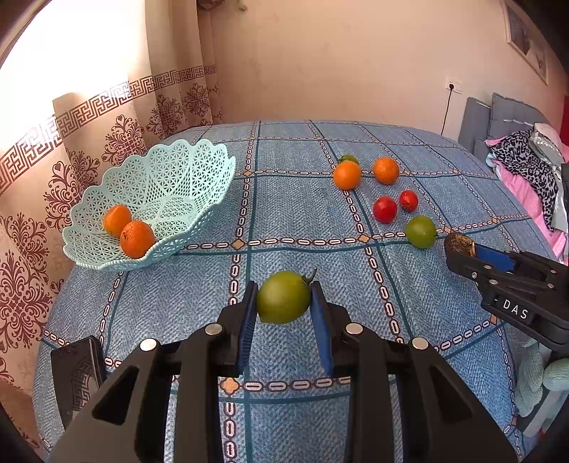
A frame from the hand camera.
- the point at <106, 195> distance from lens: 22.6 centimeters.
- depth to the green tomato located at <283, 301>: 10.5 centimeters.
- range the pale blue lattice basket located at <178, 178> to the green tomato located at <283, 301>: 24.7 centimeters.
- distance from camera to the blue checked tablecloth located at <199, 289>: 17.2 centimeters.
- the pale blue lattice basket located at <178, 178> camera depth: 27.3 centimeters.
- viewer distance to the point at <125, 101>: 30.9 centimeters.
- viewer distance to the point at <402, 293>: 16.9 centimeters.
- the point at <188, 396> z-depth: 4.5 centimeters.
